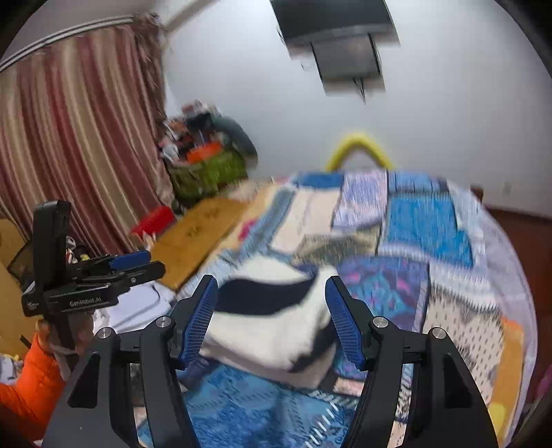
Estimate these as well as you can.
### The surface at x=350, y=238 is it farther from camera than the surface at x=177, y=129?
No.

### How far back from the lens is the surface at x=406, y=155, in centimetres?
119.7 centimeters.

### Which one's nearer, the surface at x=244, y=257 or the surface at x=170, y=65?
The surface at x=244, y=257.

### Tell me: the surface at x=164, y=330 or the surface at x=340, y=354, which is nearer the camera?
The surface at x=164, y=330.

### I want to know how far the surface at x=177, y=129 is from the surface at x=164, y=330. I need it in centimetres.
207.2 centimeters.

